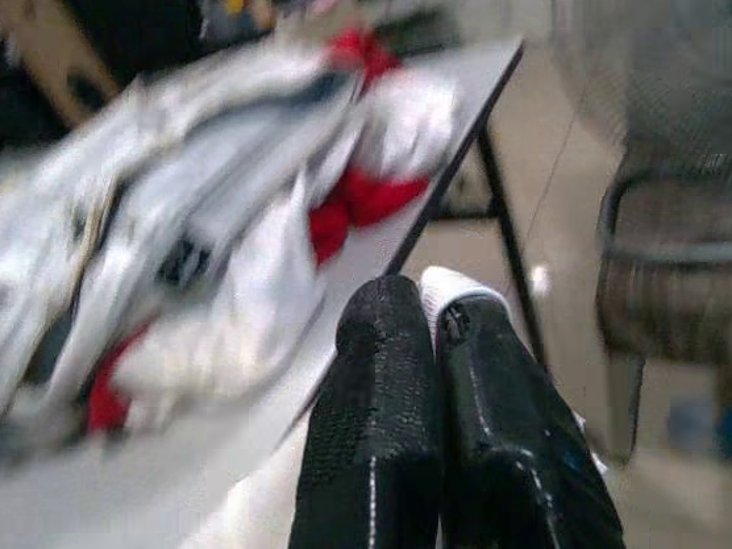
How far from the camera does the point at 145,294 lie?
33.2 cm

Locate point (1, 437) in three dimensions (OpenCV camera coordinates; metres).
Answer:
(-0.221, 0.099, 0.333)

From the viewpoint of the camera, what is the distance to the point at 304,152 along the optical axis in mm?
401

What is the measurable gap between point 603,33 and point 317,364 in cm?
50.3

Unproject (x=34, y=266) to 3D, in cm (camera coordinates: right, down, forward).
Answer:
(-21.8, -0.5, 35.6)

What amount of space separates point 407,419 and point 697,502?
3.336ft

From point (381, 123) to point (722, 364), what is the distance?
539 mm

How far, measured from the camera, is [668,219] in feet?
2.564

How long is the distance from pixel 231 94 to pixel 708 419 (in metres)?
0.982

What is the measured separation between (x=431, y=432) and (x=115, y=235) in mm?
335

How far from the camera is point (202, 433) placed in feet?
1.095

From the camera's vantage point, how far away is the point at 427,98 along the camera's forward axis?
509mm

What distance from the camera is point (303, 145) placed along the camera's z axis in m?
0.403

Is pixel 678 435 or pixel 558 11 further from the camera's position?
pixel 678 435

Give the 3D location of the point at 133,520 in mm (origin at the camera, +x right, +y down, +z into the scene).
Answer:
(-129, 137, 303)

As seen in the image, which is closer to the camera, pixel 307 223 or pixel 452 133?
pixel 307 223

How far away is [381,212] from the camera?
0.441 m

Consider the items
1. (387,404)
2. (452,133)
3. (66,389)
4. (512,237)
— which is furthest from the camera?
(512,237)

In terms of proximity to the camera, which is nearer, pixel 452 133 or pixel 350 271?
pixel 350 271

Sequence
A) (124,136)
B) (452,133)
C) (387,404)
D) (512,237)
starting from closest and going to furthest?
1. (387,404)
2. (124,136)
3. (452,133)
4. (512,237)

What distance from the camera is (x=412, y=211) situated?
1.476 feet

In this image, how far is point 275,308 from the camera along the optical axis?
352mm

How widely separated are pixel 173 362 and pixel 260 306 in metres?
0.063
